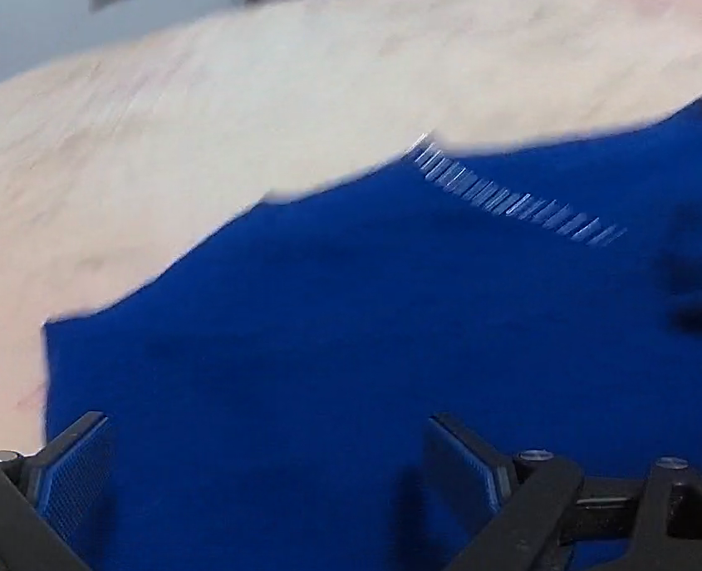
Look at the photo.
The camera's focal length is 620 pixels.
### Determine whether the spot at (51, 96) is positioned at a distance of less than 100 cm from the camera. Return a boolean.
True

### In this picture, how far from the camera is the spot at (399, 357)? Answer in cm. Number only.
21.9

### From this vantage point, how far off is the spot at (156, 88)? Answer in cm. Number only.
46.3

